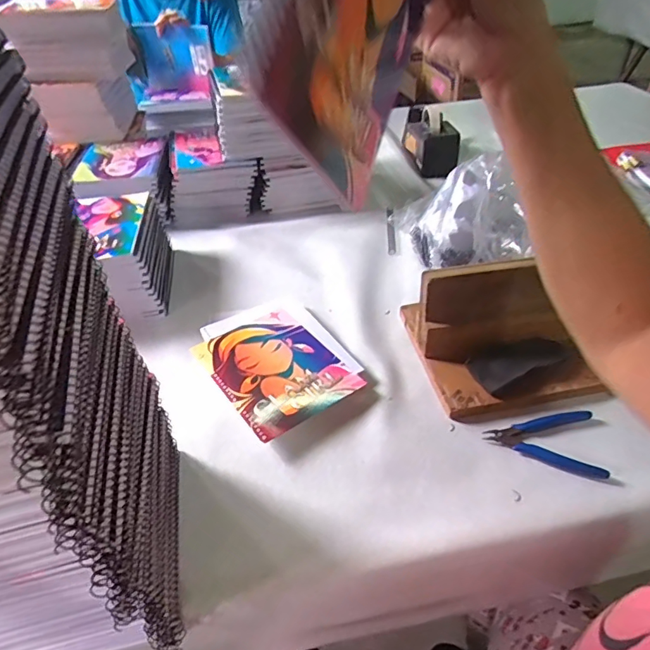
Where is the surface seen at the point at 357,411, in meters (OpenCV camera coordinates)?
(0.038, 0.103, 0.575)

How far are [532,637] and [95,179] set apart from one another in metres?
0.941

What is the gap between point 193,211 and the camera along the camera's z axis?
0.945m

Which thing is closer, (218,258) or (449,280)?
(449,280)

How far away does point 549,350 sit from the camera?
1.972 ft

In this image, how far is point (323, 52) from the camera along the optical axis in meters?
0.219

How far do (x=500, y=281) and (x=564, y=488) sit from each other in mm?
236

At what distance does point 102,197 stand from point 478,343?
63.0 centimetres

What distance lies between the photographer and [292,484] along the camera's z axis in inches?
20.27

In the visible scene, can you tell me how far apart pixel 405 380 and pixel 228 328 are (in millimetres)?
257

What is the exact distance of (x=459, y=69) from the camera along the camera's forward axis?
328 mm

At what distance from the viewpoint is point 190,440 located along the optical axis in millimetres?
566

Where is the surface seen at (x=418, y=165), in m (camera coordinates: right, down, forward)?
(0.200, -0.342, 1.050)

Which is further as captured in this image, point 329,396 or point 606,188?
point 329,396

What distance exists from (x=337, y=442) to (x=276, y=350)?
0.500 ft

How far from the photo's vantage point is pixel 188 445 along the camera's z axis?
56.0 cm

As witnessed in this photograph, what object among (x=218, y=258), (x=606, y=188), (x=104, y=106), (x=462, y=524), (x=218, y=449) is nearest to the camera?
(x=606, y=188)

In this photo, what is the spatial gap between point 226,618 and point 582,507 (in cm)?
35.4

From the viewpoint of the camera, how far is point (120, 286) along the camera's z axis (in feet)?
2.271

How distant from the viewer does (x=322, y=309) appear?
0.734 metres

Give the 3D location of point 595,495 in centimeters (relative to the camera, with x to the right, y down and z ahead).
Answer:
(27.0, 17.1, 48.1)

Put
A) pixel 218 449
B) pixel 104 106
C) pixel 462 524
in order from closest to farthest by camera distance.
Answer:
pixel 462 524, pixel 218 449, pixel 104 106

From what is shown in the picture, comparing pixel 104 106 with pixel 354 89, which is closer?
pixel 354 89
